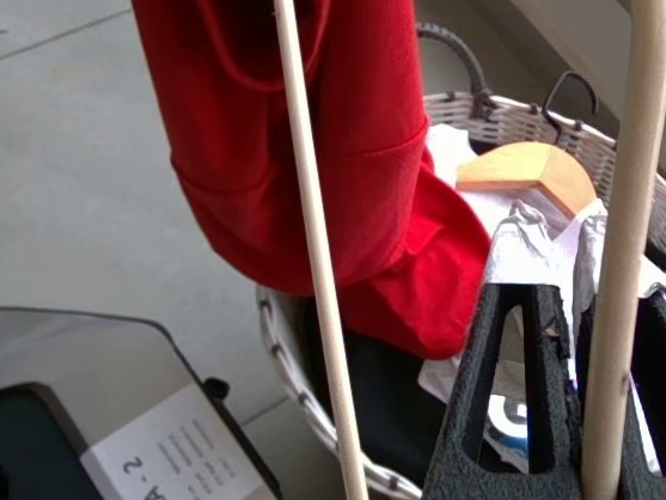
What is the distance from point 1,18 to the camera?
1.202 meters

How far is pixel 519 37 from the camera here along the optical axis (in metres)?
1.119

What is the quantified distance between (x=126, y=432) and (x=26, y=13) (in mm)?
774

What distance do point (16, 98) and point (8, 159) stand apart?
0.096m

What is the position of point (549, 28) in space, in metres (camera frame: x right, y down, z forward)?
(0.299, -0.309, 1.042)

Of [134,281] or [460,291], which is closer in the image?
[460,291]

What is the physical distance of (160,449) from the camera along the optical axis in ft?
2.120

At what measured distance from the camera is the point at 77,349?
0.688 m

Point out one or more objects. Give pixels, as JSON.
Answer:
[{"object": "wooden hanger", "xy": [526, 176]}]

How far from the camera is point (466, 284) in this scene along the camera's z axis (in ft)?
1.921

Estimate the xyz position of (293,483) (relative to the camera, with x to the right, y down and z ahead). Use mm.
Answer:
(-40, 260, 884)

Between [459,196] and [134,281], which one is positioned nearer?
[459,196]

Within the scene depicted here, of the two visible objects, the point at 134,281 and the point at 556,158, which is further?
the point at 134,281

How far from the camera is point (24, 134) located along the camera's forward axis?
111.4 centimetres

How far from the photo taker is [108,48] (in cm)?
117.5

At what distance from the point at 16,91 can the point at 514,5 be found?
2.260ft

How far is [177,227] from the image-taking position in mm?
1044

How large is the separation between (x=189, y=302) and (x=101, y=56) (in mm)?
400
